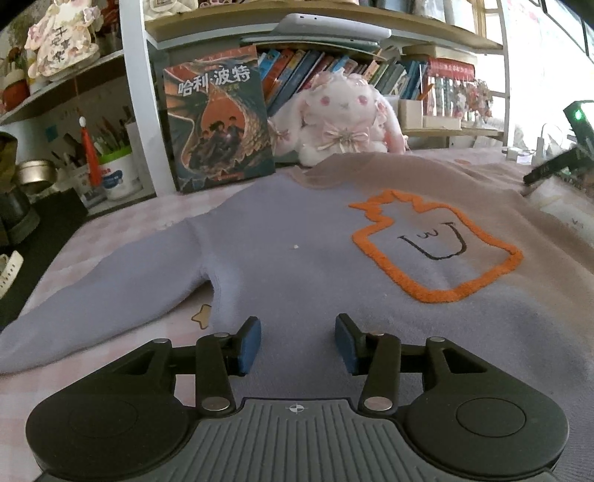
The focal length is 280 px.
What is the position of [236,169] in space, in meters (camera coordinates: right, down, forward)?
(-0.099, -0.138, 0.424)

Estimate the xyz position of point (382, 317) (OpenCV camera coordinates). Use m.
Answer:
(0.049, 0.036, 0.153)

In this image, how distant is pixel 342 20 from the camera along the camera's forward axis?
35.9 cm

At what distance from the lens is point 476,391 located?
5.6 cm

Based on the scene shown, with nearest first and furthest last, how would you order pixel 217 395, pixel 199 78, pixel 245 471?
pixel 245 471 < pixel 217 395 < pixel 199 78

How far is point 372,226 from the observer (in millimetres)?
252

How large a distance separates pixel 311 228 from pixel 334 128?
259 millimetres

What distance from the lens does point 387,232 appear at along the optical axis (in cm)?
24.0

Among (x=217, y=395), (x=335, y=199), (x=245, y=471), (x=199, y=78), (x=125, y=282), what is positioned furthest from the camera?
(x=199, y=78)

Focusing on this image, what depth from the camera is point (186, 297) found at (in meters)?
0.21

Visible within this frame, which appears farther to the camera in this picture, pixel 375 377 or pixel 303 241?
pixel 303 241

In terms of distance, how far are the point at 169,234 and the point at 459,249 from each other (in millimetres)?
277

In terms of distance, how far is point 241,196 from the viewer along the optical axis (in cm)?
33.3

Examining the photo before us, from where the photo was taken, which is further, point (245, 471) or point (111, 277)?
point (111, 277)

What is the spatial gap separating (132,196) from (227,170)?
230 millimetres

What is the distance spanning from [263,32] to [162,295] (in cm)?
54.1

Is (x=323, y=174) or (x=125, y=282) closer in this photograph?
(x=125, y=282)

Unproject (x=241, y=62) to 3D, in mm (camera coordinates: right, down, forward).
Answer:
(-92, -316, 365)

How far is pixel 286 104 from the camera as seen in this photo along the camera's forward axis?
443mm

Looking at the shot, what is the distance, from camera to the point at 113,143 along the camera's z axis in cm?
50.8

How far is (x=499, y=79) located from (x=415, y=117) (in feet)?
1.32

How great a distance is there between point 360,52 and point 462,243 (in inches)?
19.14

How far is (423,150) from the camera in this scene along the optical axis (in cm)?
54.5
